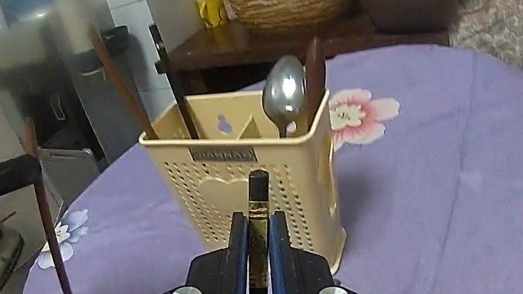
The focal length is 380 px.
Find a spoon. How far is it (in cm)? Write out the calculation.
Pixel: (285, 101)
Endpoints: (262, 96), (304, 96)
Apparent span = 304 − 262 = 42 px
Actual span ≈ 3.3 cm
Depth = focal length × actual span / apparent span = 380 × 3.3 / 42 = 29.9 cm
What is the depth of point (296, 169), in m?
0.249
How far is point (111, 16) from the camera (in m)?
1.098
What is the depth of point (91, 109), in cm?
104.1
